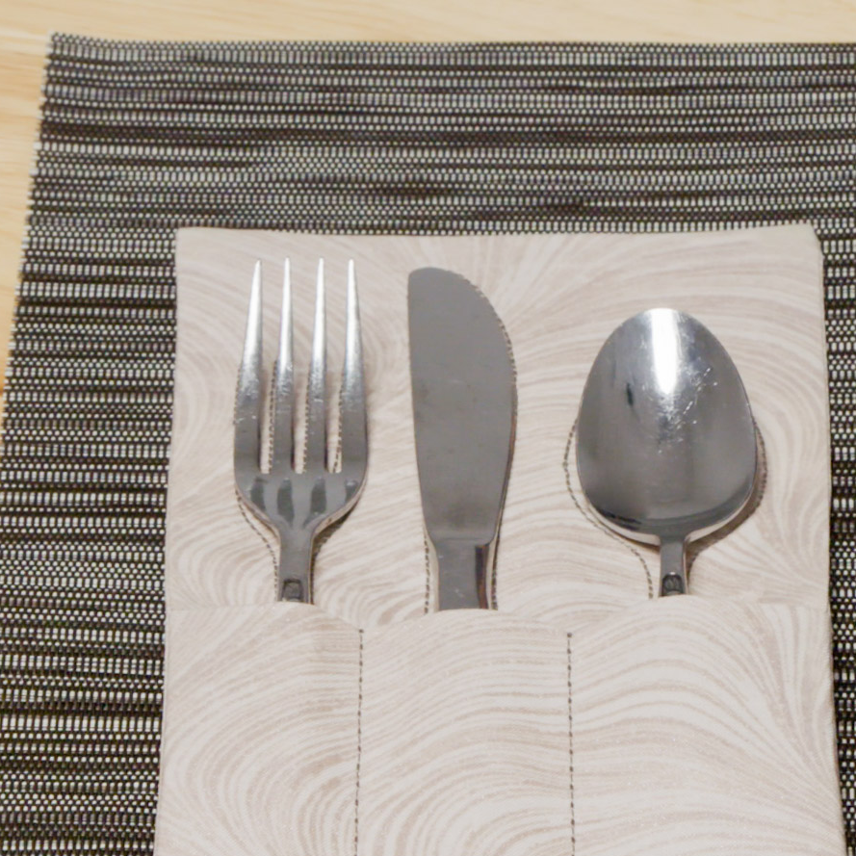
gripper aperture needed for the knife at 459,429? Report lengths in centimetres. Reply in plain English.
The knife at 459,429: about 2.1cm.
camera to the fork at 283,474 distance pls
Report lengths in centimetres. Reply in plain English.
It's roughly 43.1cm from the lens.
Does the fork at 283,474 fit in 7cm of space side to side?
yes
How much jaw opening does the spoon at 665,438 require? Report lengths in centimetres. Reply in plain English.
3.8cm
